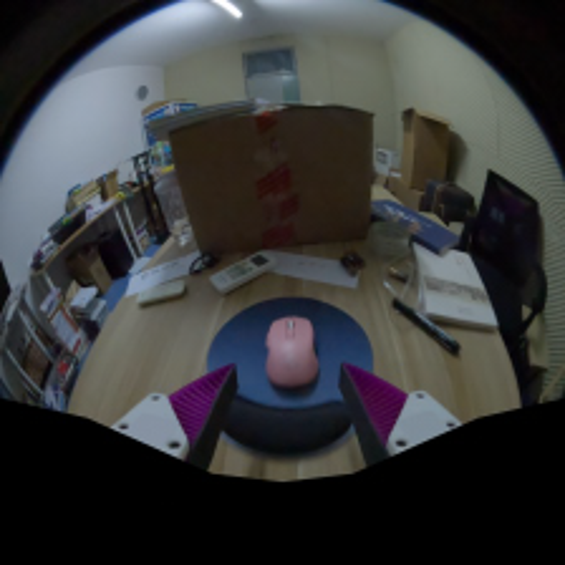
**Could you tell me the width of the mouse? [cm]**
about 5.6 cm

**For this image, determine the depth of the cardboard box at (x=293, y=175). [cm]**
about 40.8 cm

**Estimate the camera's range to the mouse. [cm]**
about 24.8 cm

